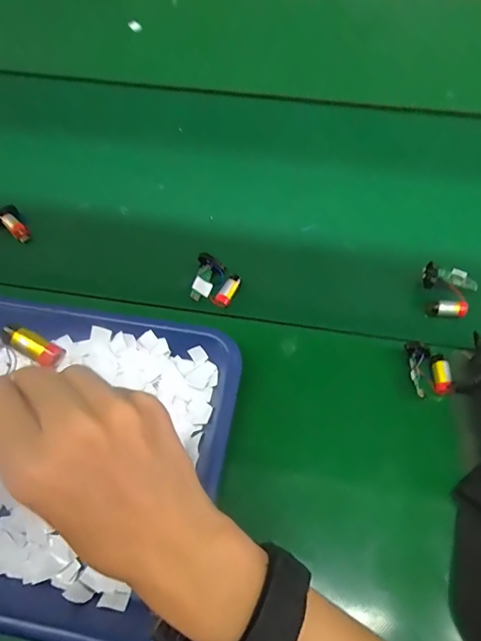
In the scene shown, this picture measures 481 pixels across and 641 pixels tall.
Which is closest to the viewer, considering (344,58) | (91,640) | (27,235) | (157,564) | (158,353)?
(157,564)

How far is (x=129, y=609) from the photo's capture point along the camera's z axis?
293mm

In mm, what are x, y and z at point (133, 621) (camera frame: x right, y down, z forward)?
(-74, 207, 285)

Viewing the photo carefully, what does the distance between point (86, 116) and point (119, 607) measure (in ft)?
2.381

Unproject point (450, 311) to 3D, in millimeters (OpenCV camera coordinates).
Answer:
(222, -9, 437)

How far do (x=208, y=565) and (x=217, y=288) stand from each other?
12.24 inches

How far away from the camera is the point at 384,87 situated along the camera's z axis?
1290 millimetres

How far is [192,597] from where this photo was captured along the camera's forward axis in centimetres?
19.1

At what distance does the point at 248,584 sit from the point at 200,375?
21.2 cm

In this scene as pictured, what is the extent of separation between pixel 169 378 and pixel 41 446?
21.9 centimetres

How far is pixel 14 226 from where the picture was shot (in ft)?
1.607

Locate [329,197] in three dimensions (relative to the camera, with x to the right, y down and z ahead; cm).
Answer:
(18.1, -25.1, 84.6)

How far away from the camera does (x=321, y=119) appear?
2.373ft

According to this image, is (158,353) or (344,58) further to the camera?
(344,58)

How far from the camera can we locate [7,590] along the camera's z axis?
303mm

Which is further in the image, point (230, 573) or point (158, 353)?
point (158, 353)

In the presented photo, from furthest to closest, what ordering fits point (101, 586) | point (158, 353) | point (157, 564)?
point (158, 353), point (101, 586), point (157, 564)

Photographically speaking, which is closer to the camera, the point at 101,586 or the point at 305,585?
the point at 305,585

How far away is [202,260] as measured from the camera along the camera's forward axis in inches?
17.88

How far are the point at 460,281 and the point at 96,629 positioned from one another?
449 mm

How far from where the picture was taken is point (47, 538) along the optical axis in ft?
1.057

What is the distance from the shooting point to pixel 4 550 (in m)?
0.320
